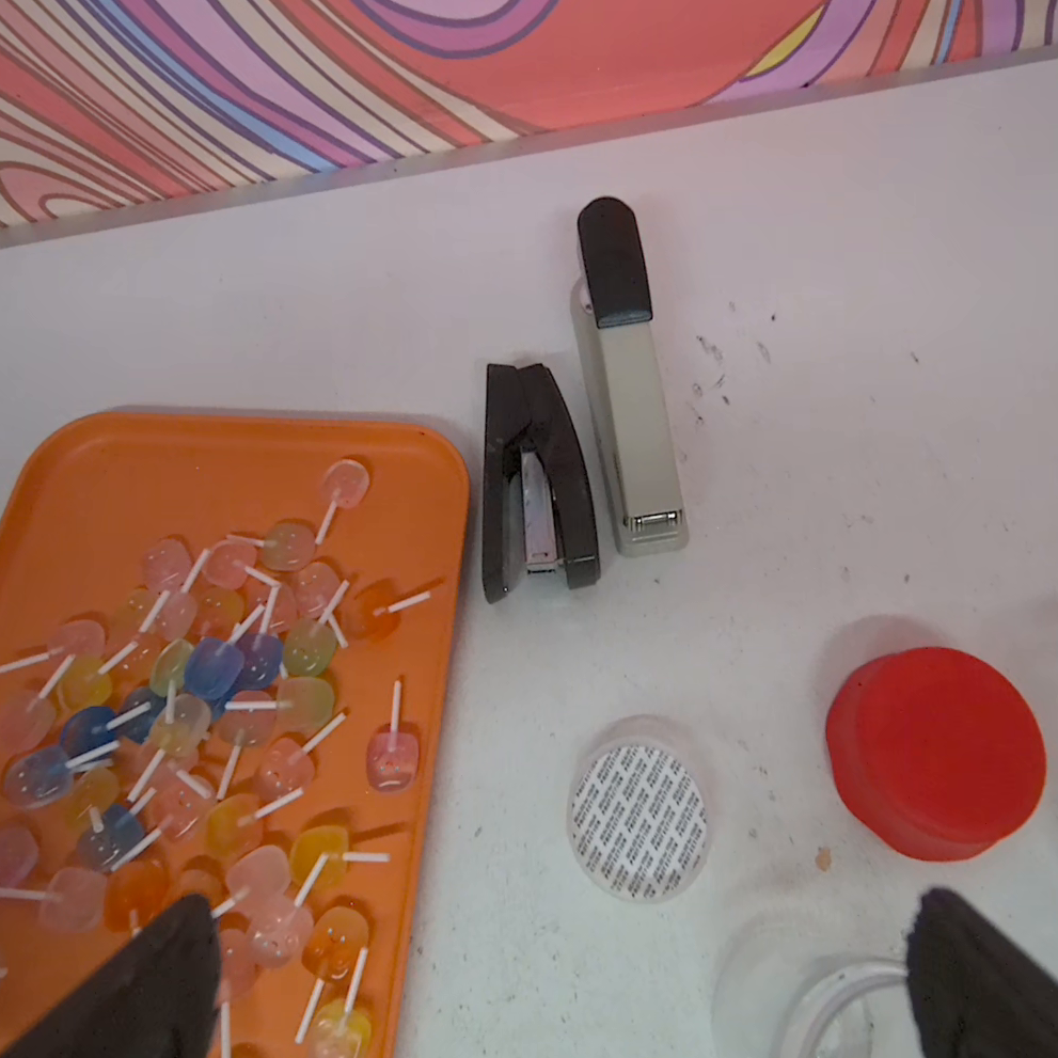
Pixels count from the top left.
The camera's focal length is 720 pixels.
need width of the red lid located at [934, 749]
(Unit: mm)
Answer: Around 73 mm.
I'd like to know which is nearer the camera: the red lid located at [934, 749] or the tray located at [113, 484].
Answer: The red lid.
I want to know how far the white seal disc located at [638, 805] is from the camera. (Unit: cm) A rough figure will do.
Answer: Around 28 cm.
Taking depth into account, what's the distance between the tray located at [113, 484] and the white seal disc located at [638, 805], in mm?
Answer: Around 288 mm.
